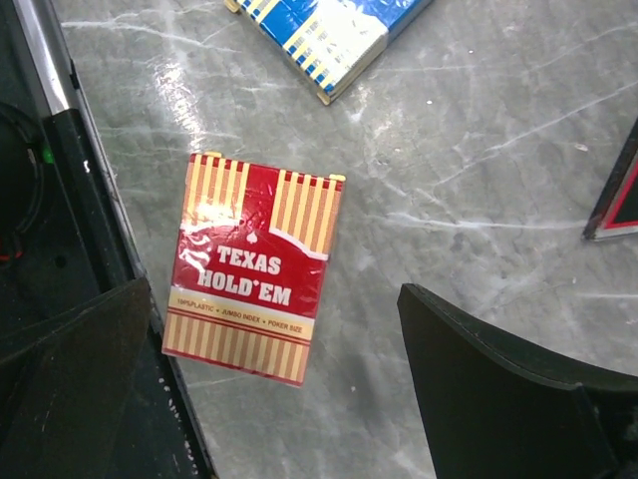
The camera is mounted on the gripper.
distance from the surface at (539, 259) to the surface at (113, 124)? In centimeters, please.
20.4
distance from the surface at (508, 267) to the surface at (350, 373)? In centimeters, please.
8.6
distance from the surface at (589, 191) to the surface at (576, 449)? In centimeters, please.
15.5
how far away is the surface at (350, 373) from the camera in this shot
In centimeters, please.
20.6
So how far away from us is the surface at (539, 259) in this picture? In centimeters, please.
19.2
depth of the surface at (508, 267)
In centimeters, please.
19.3
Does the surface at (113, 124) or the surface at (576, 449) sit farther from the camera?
surface at (113, 124)
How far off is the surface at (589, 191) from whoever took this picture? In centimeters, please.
18.6
